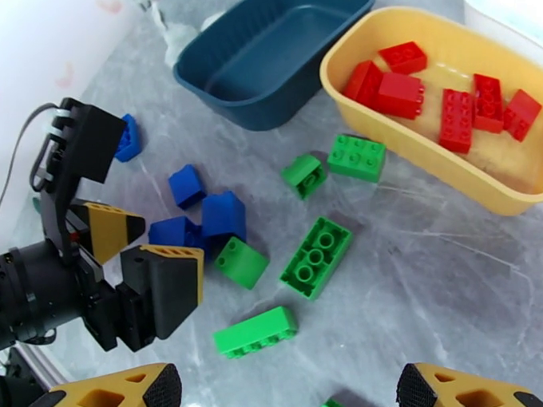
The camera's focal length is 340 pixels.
Operator: Should someone who says the red legos at (400, 92) appears left of the gripper in the wrist camera view be corrected?
Robot: yes
Operator: If every pixel's y is replaced by the image height minus y, which side of the green legos at (316, 257) does the red legos at (400, 92) land on, right or left?
Robot: right
Operator: To centre the yellow tub at (446, 180) in the next shot, should the wrist yaw left or right?
Robot: right
